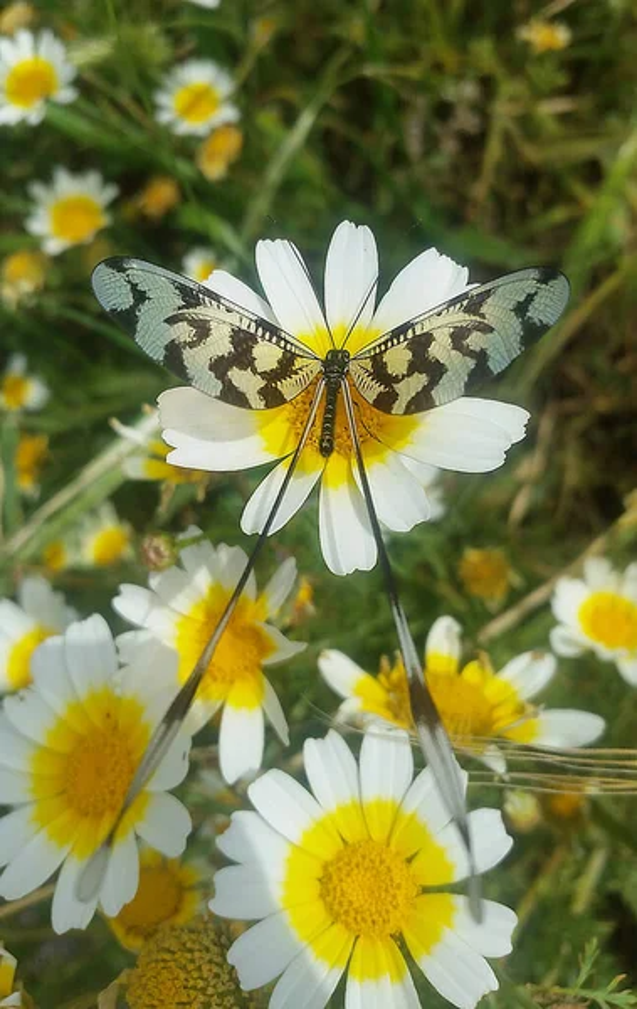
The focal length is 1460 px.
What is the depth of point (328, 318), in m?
0.179
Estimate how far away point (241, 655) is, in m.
0.182
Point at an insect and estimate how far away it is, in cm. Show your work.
Location: (286, 374)
Endpoints: (326, 353), (478, 913)
Apparent size = sqrt((478 - 326)^2 + (913 - 353)^2) = 580 px
Physical size ≈ 6.7 cm
Depth = focal length * physical size / apparent size = 1460 * 6.7 / 580 = 16.9 cm
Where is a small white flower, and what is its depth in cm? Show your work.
Location: (379, 431)
Endpoints: (335, 232), (352, 569)
Apparent size = sqrt((352 - 335)^2 + (569 - 232)^2) = 337 px
Physical size ≈ 4.0 cm
Depth = focal length * physical size / apparent size = 1460 * 4.0 / 337 = 17.3 cm
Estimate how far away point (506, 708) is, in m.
0.188
